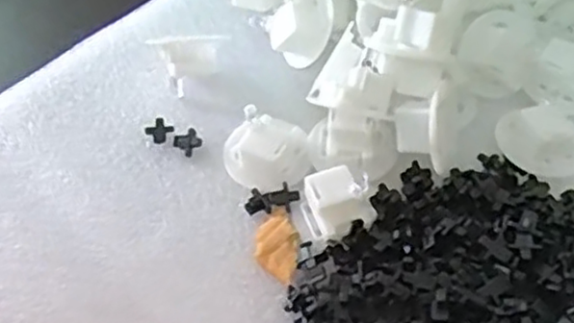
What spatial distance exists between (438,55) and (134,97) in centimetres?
12.1

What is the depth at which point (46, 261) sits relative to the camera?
0.811 feet

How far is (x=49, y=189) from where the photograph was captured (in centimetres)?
26.4

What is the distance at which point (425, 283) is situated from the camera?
224 millimetres

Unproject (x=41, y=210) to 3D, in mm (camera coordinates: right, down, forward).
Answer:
(-89, 18, 259)

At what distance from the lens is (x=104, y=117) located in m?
0.283

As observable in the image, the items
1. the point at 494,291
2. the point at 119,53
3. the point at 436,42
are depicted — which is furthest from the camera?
the point at 119,53

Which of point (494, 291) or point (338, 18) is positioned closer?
point (494, 291)

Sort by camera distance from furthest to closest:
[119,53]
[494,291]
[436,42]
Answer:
[119,53] → [436,42] → [494,291]

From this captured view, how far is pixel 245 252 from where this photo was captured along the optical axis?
245 mm

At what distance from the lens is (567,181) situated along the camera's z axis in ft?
0.829

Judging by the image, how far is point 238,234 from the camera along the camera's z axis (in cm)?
24.9

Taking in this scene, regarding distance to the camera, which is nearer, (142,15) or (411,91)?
(411,91)

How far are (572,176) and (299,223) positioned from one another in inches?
3.83

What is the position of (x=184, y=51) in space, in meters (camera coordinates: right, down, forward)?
(-0.039, -0.042, 0.272)

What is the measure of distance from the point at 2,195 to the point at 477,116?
181 millimetres

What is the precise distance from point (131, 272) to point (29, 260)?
37 millimetres

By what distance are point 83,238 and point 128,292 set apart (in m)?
0.028

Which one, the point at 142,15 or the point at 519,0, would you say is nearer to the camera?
the point at 519,0

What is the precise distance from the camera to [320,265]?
0.780 ft

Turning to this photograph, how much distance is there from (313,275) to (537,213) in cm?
7.7

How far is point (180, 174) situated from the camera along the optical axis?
0.872ft

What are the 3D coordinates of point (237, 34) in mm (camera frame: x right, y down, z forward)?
(-21, -55, 305)
